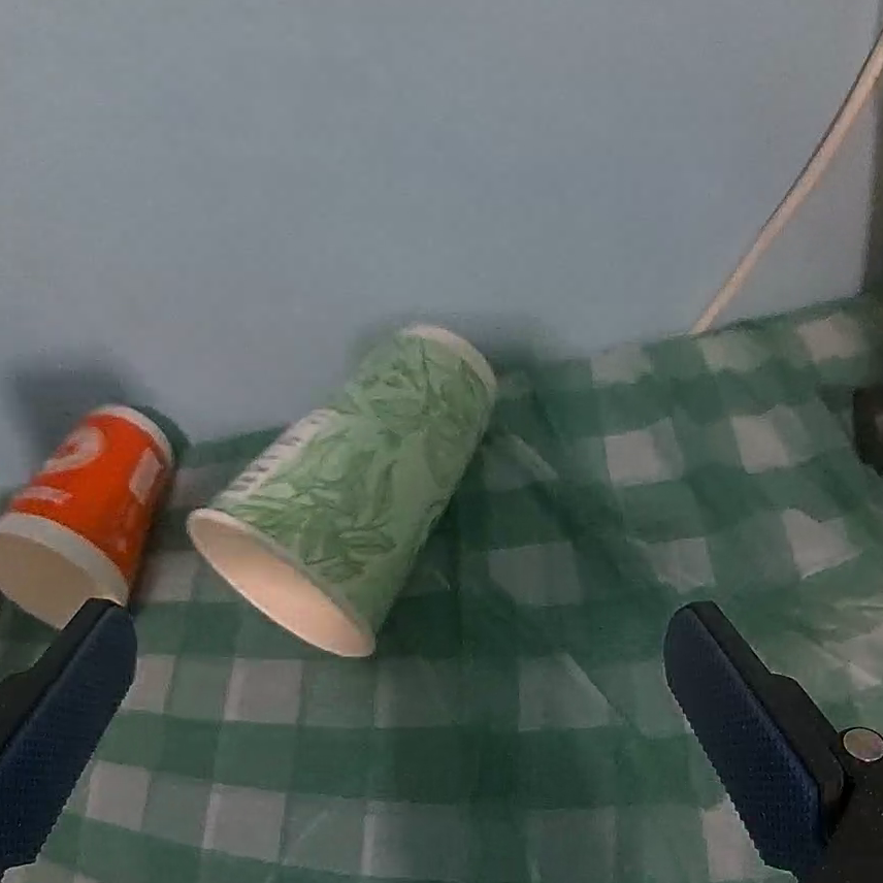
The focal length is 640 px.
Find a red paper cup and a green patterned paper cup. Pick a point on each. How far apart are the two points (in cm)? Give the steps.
Red paper cup: pixel (67, 544), depth ~ 25.0 cm
Green patterned paper cup: pixel (320, 534), depth ~ 20.2 cm
Gap across the image ~ 12.2 cm
Depth gap = 25.0 - 20.2 = 4.8 cm
Total distance = sqrt(gap across the image**2 + depth gap**2) = sqrt(12.2**2 + 4.8**2) = 13.1 cm
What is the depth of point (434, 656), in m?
0.235
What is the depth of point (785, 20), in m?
0.184
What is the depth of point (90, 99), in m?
0.221
